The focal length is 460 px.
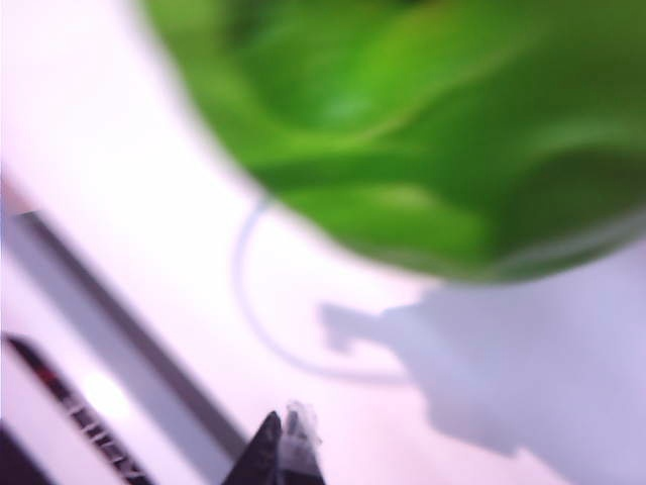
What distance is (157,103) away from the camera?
0.493 feet

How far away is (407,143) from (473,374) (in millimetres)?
70

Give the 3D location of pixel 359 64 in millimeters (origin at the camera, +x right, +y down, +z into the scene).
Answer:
(8, -44, 114)

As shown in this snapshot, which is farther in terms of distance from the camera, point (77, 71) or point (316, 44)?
point (77, 71)

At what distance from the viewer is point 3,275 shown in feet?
0.82

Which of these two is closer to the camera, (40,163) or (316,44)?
(316,44)

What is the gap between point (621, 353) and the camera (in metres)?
0.12

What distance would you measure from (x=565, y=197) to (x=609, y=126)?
17 millimetres

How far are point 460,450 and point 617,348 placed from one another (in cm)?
6.0

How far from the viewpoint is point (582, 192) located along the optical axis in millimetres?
102

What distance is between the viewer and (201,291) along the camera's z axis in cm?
17.5

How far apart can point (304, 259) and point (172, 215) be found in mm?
55

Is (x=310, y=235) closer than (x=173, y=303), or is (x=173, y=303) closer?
(x=310, y=235)

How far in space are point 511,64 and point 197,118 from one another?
0.09 m

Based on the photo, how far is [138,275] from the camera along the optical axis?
18.8cm

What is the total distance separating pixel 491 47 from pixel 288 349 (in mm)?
116

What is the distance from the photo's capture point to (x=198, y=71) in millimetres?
138

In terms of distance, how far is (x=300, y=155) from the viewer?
0.13 meters

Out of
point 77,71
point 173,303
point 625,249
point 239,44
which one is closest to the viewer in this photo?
point 625,249

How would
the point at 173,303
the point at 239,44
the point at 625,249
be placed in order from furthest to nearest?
the point at 173,303 > the point at 239,44 > the point at 625,249

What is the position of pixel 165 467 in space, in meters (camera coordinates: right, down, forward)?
(-0.089, 0.123, 0.250)

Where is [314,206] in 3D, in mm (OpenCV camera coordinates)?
(-4, -10, 138)

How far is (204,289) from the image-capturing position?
17.4 cm
